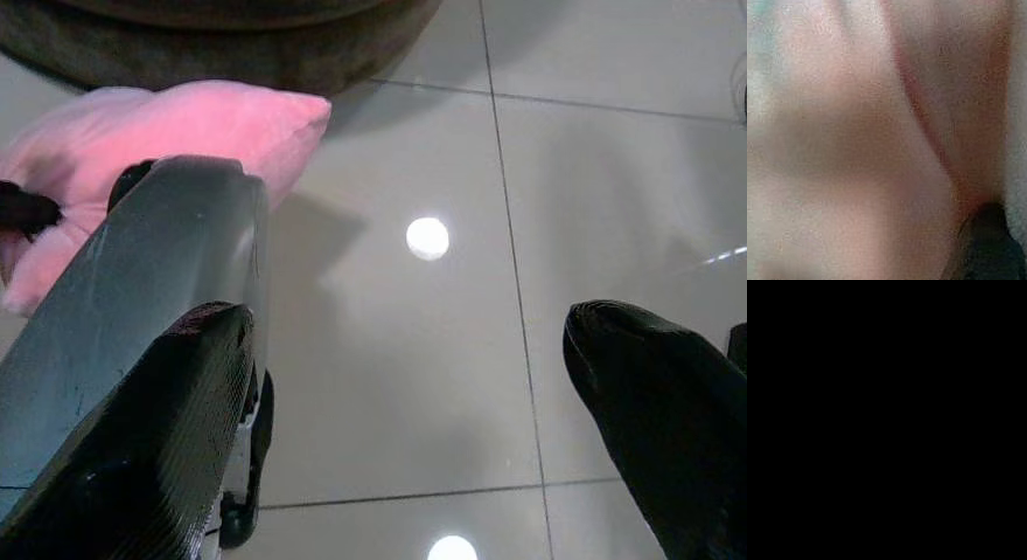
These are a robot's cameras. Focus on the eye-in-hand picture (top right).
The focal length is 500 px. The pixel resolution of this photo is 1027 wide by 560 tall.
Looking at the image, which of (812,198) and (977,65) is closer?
(977,65)

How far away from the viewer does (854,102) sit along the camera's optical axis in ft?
0.359

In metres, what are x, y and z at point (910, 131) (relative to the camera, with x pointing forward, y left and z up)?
(0.104, -0.005, 0.002)

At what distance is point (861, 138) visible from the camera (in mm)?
110

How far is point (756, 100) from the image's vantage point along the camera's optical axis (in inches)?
4.87

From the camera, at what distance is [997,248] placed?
2.83 inches

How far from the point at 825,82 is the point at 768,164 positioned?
2.6 centimetres

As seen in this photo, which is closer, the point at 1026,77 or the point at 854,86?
the point at 1026,77

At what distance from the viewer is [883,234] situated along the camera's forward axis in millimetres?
110

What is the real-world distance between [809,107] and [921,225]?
0.117ft

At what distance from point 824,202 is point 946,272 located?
0.050 m

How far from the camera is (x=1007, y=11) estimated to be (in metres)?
0.083

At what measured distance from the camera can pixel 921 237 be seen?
10.5 centimetres

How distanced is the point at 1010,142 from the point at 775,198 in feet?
0.220

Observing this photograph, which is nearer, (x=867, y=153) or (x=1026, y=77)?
(x=1026, y=77)

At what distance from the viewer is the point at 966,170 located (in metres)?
0.097

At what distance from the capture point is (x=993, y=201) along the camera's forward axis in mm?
86

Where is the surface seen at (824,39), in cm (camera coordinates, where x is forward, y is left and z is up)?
(11.2, 1.3, 2.1)

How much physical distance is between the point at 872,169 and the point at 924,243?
2.0cm

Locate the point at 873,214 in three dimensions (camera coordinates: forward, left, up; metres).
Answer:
(0.111, 0.003, -0.016)
